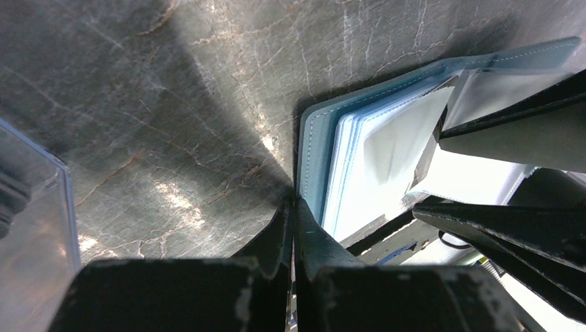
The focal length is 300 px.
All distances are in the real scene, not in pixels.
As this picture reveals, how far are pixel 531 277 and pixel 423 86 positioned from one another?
0.320ft

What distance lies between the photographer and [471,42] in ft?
0.448

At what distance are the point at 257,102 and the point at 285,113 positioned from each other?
0.013 m

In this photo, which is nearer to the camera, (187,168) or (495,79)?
(187,168)

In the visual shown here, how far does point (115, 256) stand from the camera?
0.374ft

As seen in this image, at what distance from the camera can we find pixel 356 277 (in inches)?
1.27

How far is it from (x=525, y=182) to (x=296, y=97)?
1.069 ft

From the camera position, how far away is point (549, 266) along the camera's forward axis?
4.61 inches

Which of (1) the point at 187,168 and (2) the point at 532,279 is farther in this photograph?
(2) the point at 532,279

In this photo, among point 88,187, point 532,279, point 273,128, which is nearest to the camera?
point 88,187

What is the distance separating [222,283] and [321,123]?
0.305 ft

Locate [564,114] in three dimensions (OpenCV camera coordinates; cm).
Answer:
(10.3, -2.0, 11.4)

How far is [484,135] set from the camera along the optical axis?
0.145 meters

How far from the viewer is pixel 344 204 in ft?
0.526

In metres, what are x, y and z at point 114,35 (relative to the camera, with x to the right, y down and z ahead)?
(-0.041, -0.029, 0.066)

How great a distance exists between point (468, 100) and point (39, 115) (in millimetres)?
172

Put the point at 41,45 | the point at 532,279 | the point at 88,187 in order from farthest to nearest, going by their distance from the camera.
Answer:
the point at 532,279, the point at 88,187, the point at 41,45

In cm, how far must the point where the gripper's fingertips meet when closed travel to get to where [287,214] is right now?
3.1

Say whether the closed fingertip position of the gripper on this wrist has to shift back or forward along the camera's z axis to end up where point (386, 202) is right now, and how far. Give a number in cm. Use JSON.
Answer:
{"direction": "forward", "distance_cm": 4.1}

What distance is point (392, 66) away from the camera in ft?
0.394

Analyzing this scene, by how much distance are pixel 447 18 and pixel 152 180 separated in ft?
0.412

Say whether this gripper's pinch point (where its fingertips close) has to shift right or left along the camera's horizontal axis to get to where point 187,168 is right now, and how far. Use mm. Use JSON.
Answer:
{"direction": "left", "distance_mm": 36}

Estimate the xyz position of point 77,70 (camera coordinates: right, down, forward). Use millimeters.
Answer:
(-50, -22, 67)

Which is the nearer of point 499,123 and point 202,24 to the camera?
point 202,24

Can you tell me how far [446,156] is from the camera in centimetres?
18.3

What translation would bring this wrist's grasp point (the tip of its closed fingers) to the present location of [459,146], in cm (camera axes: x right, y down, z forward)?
(9.1, -2.9, 1.4)

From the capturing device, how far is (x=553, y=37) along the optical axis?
174 mm
